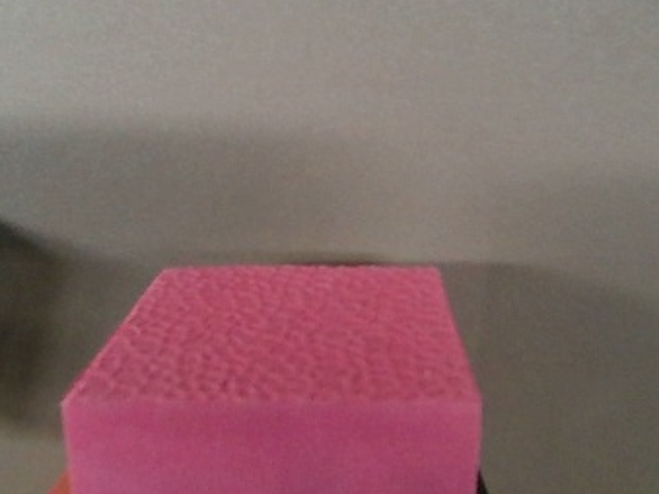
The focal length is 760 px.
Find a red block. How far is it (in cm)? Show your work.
Pixel: (277, 421)
Edge pixels: (70, 469), (477, 469)
Span in pixels = 477 − 70 = 407 px
Physical span ≈ 6.1 cm
Depth = focal length × physical span ÷ span in pixels = 760 × 6.1 ÷ 407 = 11.4 cm
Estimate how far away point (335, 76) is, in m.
0.191
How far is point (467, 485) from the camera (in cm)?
11.4
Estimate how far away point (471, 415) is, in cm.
11.1
